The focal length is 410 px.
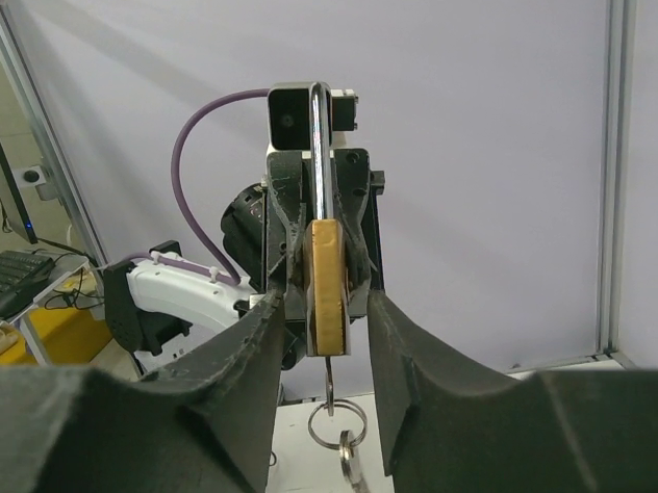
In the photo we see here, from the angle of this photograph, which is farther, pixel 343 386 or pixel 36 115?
pixel 343 386

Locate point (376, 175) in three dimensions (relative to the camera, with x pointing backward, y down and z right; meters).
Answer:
(-0.265, -0.047, 0.031)

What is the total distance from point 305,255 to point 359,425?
2.320 feet

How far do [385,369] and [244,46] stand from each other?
0.729 m

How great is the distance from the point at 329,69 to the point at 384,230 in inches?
12.40

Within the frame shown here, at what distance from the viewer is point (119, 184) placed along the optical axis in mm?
795

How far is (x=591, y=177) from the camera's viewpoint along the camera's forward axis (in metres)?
0.757

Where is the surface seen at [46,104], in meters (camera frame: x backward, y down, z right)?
(-0.748, -0.264, -0.524)

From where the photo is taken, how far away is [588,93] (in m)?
0.707

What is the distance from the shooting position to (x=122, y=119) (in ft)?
2.473

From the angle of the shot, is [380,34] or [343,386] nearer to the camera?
[380,34]

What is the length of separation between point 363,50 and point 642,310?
2.309ft

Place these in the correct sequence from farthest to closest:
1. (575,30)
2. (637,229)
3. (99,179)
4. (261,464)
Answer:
(99,179) → (637,229) → (575,30) → (261,464)

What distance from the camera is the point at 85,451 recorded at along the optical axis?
3.4 centimetres

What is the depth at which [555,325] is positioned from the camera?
0.869 metres

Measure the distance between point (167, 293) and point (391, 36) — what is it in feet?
1.823

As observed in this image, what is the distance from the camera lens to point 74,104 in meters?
0.747

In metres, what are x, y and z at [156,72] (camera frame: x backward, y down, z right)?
(-0.724, -0.313, -0.309)

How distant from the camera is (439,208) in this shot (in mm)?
787

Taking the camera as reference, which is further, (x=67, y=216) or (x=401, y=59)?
(x=67, y=216)

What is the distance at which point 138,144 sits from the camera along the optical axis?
2.520 ft

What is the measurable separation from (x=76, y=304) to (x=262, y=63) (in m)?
0.630

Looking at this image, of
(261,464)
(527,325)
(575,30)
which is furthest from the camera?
(527,325)
